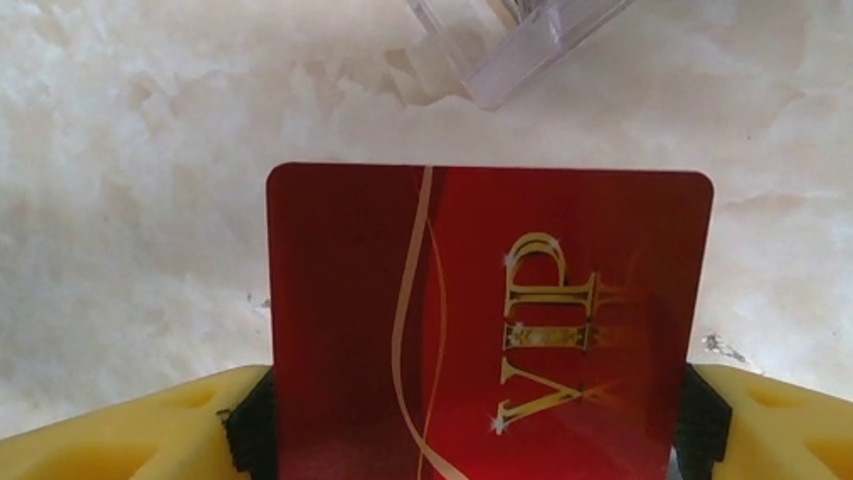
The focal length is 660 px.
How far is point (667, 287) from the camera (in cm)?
8.4
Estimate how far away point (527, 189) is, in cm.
7.9
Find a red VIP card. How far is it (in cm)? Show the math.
Pixel: (482, 324)
Edge pixels: (275, 353), (685, 353)
Size in pixels = 685 − 275 = 410 px
Physical size ≈ 5.3 cm
Depth = focal length × physical size ÷ size in pixels = 660 × 5.3 ÷ 410 = 8.5 cm
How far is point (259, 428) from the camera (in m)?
0.085
